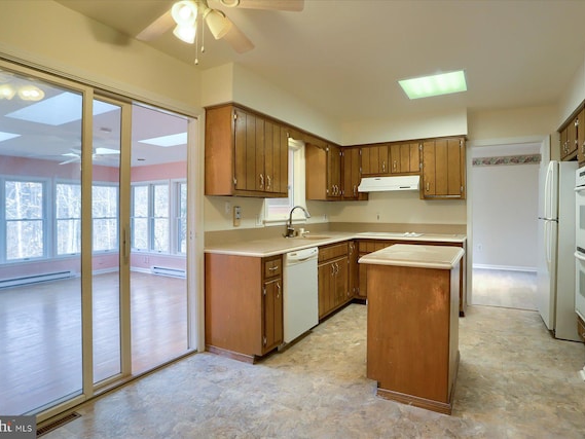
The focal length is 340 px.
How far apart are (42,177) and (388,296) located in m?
2.37

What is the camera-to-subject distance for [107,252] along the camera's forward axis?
103 inches

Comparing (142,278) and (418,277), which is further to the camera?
(142,278)

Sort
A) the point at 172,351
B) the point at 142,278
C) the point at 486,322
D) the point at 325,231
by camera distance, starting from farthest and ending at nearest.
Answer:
the point at 142,278, the point at 325,231, the point at 486,322, the point at 172,351

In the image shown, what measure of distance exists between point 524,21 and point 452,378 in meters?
2.47

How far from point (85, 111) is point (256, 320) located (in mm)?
1945

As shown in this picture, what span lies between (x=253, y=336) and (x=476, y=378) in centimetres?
172

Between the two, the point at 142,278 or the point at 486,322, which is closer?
the point at 486,322

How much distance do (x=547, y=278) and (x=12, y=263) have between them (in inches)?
180

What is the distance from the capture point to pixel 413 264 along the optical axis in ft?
6.99

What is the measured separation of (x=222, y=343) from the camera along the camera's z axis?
9.75 ft

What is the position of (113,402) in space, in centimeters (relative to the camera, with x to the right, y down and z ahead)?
(-117, 120, 223)

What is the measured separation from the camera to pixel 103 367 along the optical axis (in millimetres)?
2599

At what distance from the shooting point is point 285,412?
209 cm

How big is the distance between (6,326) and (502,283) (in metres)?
6.61

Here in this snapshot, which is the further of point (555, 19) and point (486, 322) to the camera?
point (486, 322)

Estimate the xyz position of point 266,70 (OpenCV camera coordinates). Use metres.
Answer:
(-0.24, -1.37, 3.12)

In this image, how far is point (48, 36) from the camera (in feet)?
6.69

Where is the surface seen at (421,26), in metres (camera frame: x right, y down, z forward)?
(0.90, -1.35, 2.36)

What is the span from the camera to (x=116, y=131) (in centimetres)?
252

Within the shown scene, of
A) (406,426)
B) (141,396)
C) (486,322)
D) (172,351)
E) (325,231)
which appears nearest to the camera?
(406,426)

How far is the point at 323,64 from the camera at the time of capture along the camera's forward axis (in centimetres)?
297

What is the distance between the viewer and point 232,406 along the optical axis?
2.16m
